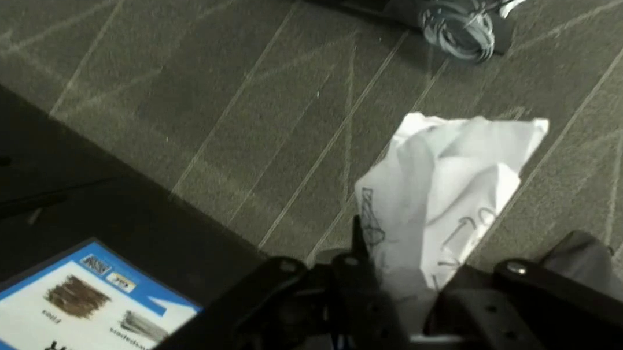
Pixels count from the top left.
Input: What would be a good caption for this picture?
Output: A black robot gripper holds a crumpled piece of white paper above a grey floor marked with pale lines.
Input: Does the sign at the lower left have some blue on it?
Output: Yes, it has a blue border.
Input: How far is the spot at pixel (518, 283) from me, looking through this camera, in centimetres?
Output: 11.9 cm
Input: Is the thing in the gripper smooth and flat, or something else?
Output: crumpled
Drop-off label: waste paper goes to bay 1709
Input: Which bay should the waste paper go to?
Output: bay 1709
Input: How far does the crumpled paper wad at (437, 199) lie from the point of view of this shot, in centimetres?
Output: 12.9 cm
